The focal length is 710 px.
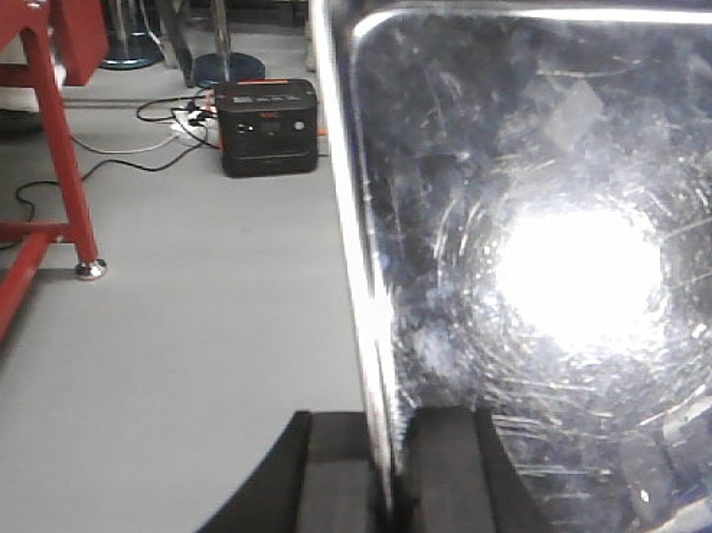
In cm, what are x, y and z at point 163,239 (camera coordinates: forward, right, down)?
(213.8, -57.2, -8.0)

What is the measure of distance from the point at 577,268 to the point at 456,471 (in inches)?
4.59

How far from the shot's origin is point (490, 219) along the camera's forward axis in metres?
0.194

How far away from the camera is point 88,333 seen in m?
1.741

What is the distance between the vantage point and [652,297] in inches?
7.86

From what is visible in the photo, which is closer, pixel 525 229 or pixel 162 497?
pixel 525 229

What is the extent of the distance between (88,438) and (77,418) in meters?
0.059

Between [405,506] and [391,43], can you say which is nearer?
[405,506]

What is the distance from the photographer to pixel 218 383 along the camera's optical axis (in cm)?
169.2

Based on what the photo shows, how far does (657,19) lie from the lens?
0.207 m

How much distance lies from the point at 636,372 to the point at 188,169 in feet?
8.202

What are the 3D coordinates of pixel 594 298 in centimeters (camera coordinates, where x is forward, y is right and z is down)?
(19.6, 6.6, 0.9)

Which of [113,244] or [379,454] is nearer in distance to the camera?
[379,454]

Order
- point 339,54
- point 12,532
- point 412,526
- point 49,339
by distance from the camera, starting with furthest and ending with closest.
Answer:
point 49,339 → point 12,532 → point 339,54 → point 412,526

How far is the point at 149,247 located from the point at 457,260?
1995 mm

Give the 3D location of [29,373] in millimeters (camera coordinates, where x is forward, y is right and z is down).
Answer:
(1632, -729, 239)

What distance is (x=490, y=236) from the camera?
0.193 meters

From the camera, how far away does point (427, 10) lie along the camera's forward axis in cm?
18.9

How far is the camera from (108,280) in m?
1.881

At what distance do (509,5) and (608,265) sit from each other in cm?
7.8

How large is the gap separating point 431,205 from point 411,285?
0.023 m

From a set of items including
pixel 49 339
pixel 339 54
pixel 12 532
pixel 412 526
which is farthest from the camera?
pixel 49 339

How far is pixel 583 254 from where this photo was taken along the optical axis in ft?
0.648
